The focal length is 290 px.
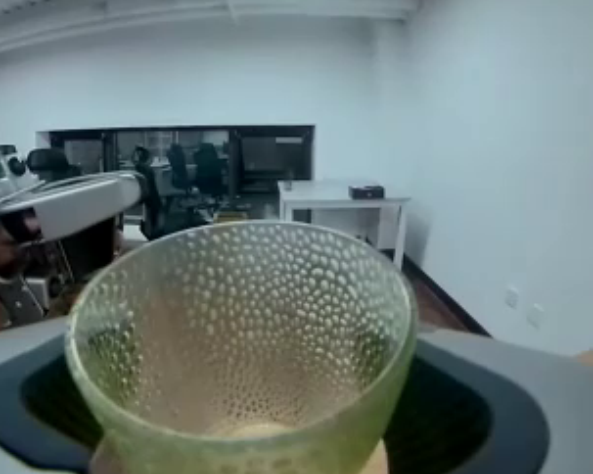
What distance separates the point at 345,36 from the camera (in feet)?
7.463

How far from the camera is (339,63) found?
7.733ft

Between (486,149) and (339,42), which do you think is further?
(339,42)

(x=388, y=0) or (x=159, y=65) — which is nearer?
(x=388, y=0)

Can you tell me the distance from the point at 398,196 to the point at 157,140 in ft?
7.730

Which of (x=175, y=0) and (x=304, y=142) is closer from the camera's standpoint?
(x=175, y=0)

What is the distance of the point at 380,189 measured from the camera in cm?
184.6

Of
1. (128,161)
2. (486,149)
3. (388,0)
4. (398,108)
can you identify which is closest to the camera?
(486,149)

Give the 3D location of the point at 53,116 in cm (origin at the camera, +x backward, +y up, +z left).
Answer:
(-234.4, 120.1, 258.6)

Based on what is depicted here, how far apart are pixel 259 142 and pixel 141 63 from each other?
4.646 ft

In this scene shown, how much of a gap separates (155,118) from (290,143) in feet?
4.463

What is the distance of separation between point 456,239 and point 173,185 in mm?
2611

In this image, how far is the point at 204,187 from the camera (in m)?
2.963

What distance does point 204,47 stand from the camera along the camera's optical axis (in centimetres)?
225.7

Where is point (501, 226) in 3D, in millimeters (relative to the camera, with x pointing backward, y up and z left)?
(-1339, 16, -987)

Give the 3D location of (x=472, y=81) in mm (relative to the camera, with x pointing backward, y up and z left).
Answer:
(-1371, 775, -977)

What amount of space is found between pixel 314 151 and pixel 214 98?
104.6cm

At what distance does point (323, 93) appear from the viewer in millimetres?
2442

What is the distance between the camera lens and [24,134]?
236.2 centimetres

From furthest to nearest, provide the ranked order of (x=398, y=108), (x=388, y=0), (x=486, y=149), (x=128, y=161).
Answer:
1. (x=128, y=161)
2. (x=398, y=108)
3. (x=388, y=0)
4. (x=486, y=149)

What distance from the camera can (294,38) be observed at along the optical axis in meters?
2.269

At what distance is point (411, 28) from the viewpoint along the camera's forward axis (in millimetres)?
1839

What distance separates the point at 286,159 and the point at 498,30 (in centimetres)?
213.0
